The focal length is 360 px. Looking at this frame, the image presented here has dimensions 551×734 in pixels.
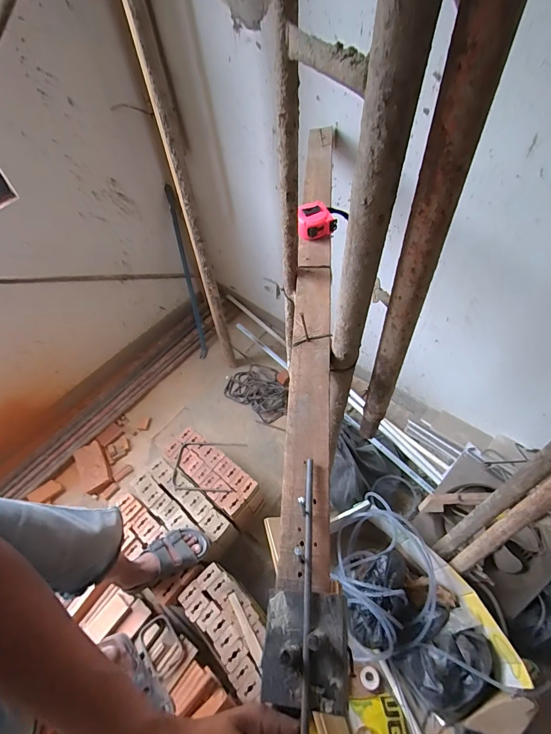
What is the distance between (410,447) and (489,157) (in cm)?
100.0

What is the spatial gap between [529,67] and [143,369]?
5.249 ft

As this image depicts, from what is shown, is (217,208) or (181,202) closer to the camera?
(181,202)

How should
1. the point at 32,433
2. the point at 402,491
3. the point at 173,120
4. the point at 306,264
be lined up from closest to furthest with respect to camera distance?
the point at 306,264 → the point at 173,120 → the point at 402,491 → the point at 32,433

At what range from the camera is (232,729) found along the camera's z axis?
0.29 metres

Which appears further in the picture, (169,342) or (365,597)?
(169,342)

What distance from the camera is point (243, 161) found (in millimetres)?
1280

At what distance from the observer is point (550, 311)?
0.88m

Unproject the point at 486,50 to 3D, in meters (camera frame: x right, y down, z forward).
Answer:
(0.141, -0.211, 0.241)

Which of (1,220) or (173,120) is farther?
(1,220)

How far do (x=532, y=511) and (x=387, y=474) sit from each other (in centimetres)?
53.6

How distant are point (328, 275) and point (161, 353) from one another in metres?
1.29

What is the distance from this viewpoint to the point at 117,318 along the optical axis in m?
1.57

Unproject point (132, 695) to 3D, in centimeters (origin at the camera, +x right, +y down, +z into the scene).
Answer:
(-11.2, 25.7, 28.3)

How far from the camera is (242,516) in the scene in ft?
3.96

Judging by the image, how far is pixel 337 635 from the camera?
0.36m

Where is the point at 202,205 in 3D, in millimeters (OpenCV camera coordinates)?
(-317, -700, 1571)

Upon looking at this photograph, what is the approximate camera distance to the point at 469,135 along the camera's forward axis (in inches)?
11.19

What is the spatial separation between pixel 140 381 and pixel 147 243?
614 millimetres

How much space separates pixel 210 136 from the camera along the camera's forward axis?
132.4cm

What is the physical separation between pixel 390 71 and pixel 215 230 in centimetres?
148.1

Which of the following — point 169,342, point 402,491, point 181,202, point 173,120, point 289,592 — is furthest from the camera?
point 169,342

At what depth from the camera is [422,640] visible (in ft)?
3.17
